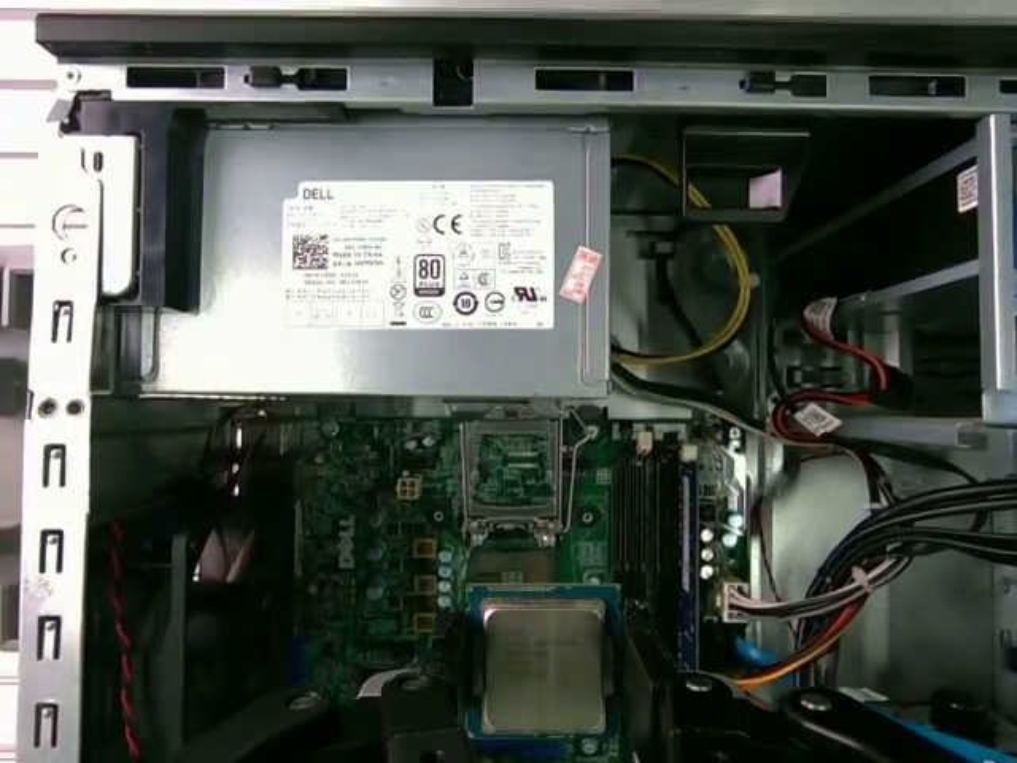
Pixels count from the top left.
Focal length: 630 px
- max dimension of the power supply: 11.5 cm
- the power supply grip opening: 7.9 cm
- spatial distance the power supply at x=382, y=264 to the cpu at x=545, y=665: 11.5 cm
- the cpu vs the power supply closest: the cpu
